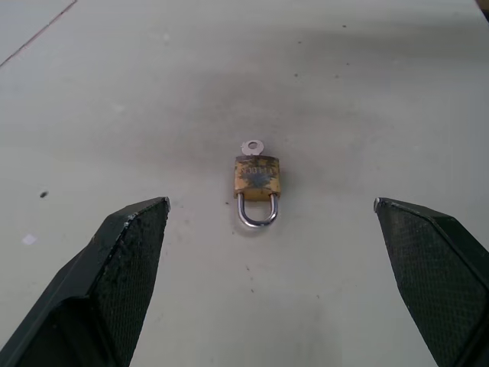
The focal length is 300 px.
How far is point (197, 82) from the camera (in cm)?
21.2
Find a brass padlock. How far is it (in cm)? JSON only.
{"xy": [257, 172], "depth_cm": 15.9}
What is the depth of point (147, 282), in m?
0.080
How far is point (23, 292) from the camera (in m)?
0.124
